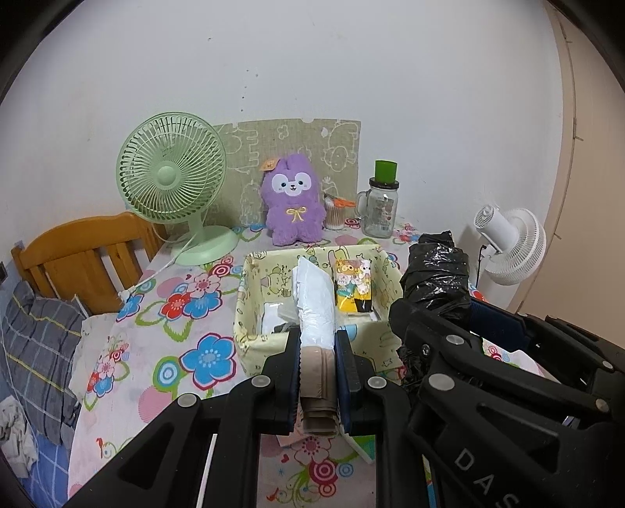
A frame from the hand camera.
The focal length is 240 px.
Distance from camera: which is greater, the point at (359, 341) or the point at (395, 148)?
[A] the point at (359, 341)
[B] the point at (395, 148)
[B]
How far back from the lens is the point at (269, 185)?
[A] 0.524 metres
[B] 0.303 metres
[A]
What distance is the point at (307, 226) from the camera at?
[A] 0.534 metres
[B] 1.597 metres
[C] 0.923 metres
[A]
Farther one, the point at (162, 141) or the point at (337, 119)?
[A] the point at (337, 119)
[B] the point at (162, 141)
[A]
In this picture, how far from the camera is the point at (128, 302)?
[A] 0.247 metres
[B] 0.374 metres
[B]
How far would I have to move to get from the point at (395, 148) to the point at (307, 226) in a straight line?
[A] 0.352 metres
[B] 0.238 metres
[A]
